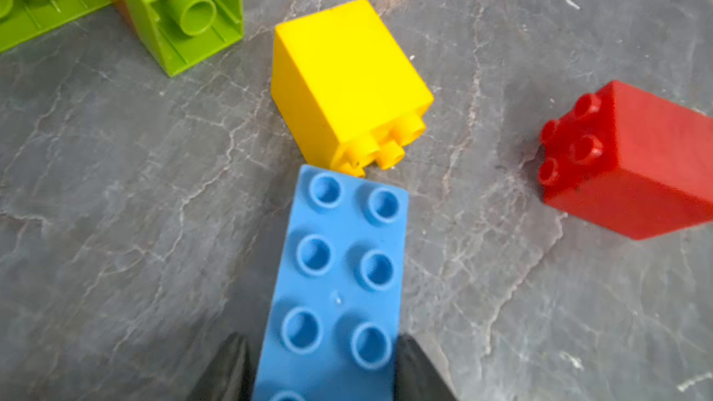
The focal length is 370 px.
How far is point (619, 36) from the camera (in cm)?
17.8
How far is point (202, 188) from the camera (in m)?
0.115
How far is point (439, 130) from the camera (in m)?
0.139
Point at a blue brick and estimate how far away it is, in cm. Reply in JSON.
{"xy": [339, 261], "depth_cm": 9.1}
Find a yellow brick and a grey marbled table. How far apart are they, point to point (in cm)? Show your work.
Yellow brick: at (344, 79), depth ≈ 10.1 cm
Grey marbled table: at (29, 199), depth ≈ 10.5 cm
Offset across the image ≈ 9.6 cm
Depth offset = 10.5 - 10.1 = 0.4 cm
Distance = √(offset across the image² + depth offset²) = √(9.6² + 0.4²) = 9.6 cm
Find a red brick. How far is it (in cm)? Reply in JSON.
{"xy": [643, 163], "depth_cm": 10.8}
